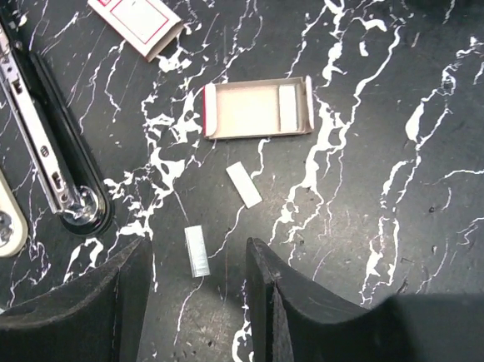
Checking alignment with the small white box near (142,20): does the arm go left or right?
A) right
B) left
B)
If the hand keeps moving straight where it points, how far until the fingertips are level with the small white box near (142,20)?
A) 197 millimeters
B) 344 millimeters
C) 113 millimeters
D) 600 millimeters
A)
